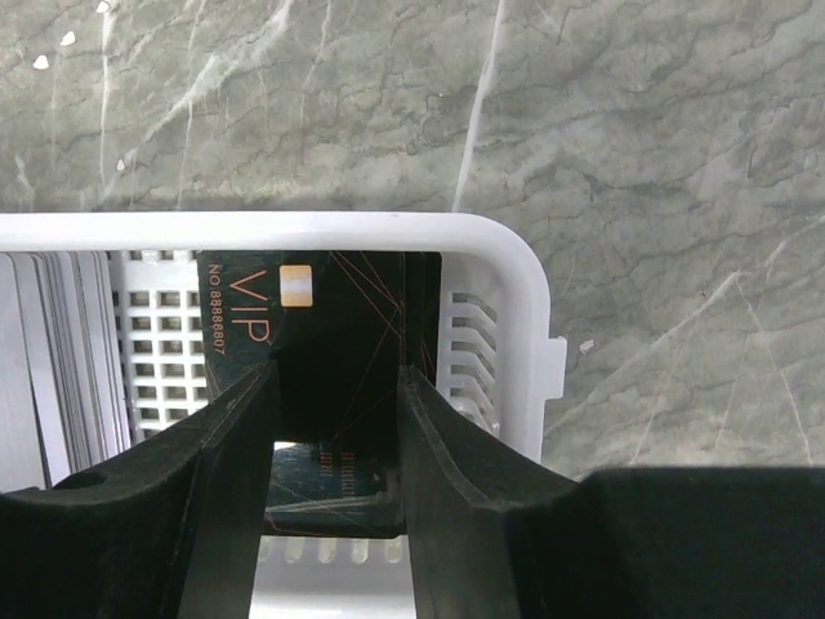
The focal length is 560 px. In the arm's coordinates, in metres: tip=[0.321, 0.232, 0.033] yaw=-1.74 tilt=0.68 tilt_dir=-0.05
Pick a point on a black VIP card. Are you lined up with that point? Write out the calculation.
Black VIP card: pixel (331, 312)
Where the gripper would land if it went straight down: (334, 377)
Offset right in the image ≈ 0.001 m
Offset up in the image ≈ 0.018 m
Image right, in the arm's axes = (cos(yaw), sin(yaw)) = (cos(-1.74), sin(-1.74)) = (-0.168, -0.986)
Image up, in the arm's axes = (-sin(yaw), cos(yaw)) = (0.986, -0.168)
Move = offset right × image right + offset up × image up = 0.001 × (-0.168, -0.986) + 0.018 × (0.986, -0.168) = (0.018, -0.004) m
Goal = tip + move = (0.321, 0.232) + (0.018, -0.004) = (0.339, 0.228) m
Distance to move = √(0.018² + (-0.004)²) = 0.018 m
Lined up (within 0.02 m)? 0.018 < 0.02, so yes
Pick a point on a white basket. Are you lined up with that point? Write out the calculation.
White basket: pixel (499, 357)
Where the gripper would land if it went straight down: (334, 377)
Offset right in the image ≈ 0.045 m
Offset up in the image ≈ 0.003 m
Image right, in the arm's axes = (cos(yaw), sin(yaw)) = (cos(-1.74), sin(-1.74)) = (-0.168, -0.986)
Image up, in the arm's axes = (-sin(yaw), cos(yaw)) = (0.986, -0.168)
Move = offset right × image right + offset up × image up = 0.045 × (-0.168, -0.986) + 0.003 × (0.986, -0.168) = (-0.005, -0.045) m
Goal = tip + move = (0.321, 0.232) + (-0.005, -0.045) = (0.316, 0.187) m
Distance to move = √((-0.005)² + (-0.045)²) = 0.045 m
Lined up (within 0.02 m)? 0.045 ≥ 0.02, so no
